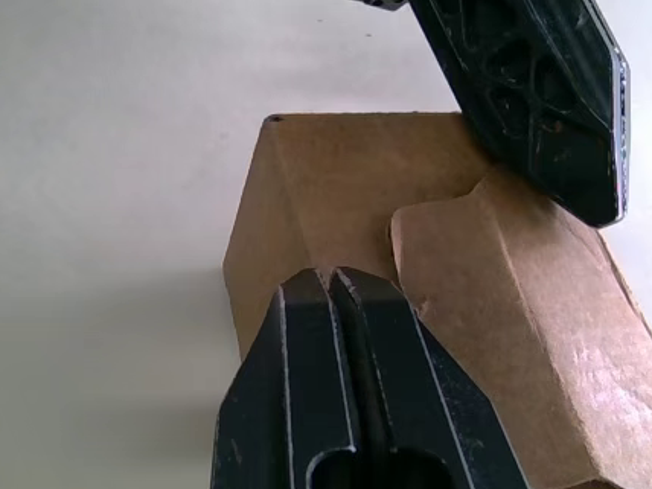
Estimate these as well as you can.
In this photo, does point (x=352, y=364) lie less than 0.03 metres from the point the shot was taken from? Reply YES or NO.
NO
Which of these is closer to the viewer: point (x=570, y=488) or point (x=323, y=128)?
point (x=570, y=488)
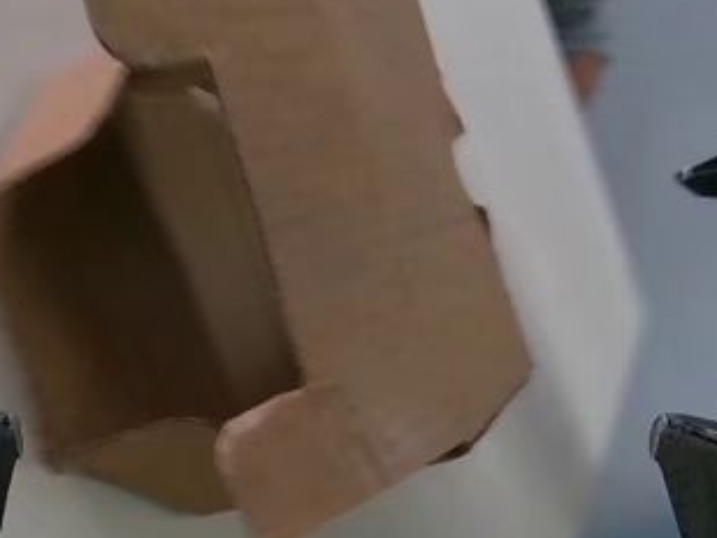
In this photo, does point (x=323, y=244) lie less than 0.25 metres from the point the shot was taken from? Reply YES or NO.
YES
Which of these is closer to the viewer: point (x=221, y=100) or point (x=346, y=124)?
point (x=221, y=100)
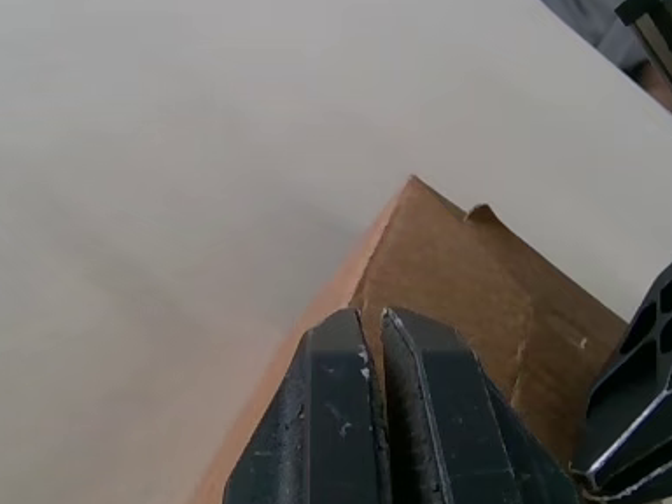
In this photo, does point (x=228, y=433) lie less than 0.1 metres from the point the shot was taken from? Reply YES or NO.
NO
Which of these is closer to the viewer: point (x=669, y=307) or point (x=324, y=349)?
point (x=324, y=349)
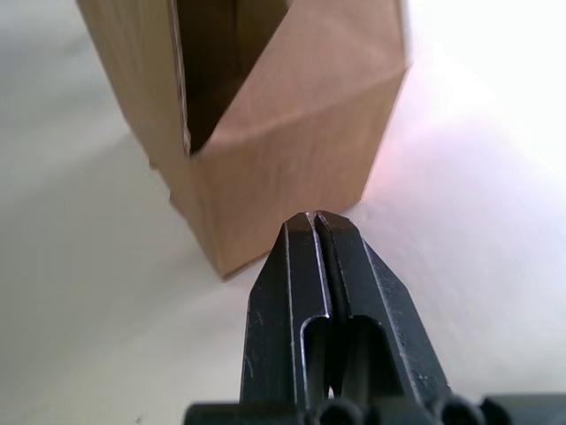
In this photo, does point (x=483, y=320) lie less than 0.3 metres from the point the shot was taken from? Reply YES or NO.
YES
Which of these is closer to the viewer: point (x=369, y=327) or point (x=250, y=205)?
point (x=369, y=327)
